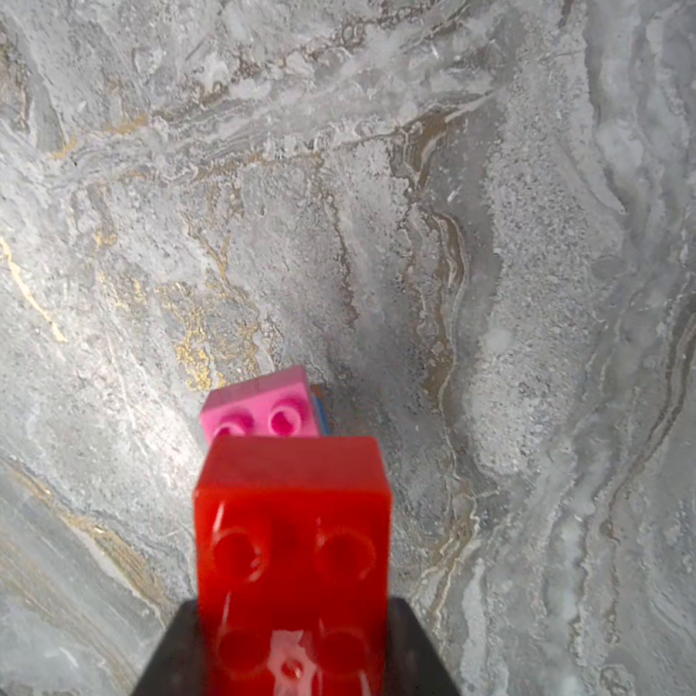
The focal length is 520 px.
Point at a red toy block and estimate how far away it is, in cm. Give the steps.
Position in the image: (292, 501)
Endpoints: (201, 622), (385, 622)
Apparent size = 385 - 201 = 184 px
True size ≈ 2.9 cm
Distance from the camera = focal length × true size / apparent size = 520 × 2.9 / 184 = 8.2 cm
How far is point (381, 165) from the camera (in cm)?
22.9
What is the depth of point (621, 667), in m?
0.287
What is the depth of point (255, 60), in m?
0.218
